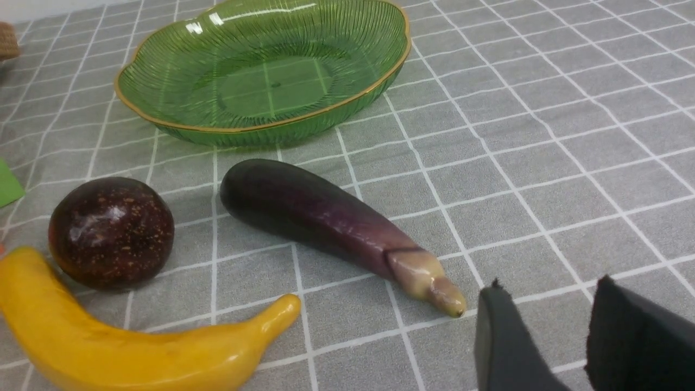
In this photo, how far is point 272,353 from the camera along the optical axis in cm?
24.7

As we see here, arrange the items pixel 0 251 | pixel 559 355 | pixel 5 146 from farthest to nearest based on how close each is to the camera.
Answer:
pixel 5 146 > pixel 0 251 > pixel 559 355

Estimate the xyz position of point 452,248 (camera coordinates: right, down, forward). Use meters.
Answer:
(0.054, 0.026, 0.282)

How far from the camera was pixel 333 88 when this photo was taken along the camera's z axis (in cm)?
43.0

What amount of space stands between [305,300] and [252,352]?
5.0 cm

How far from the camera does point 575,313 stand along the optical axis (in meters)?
0.242

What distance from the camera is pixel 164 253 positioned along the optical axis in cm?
27.9

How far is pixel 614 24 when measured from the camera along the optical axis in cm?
45.0

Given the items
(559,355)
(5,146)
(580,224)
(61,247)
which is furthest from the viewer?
(5,146)

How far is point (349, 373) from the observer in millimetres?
234

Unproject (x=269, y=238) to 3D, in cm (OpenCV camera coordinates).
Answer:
(-5.5, 2.1, 30.6)

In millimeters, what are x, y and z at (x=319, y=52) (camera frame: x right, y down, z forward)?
(-37, -147, 479)

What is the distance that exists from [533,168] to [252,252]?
0.188 m

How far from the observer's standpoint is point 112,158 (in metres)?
0.390

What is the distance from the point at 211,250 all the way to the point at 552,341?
0.199 metres

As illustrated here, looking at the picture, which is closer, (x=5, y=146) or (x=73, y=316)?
(x=73, y=316)

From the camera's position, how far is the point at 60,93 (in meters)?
0.486

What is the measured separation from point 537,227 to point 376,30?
0.259 meters

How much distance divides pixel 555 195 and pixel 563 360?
0.111 m

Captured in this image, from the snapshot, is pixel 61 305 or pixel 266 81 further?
pixel 266 81

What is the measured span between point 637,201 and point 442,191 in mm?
113

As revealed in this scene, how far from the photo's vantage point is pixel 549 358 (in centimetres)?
22.7

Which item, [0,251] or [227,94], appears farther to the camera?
[227,94]
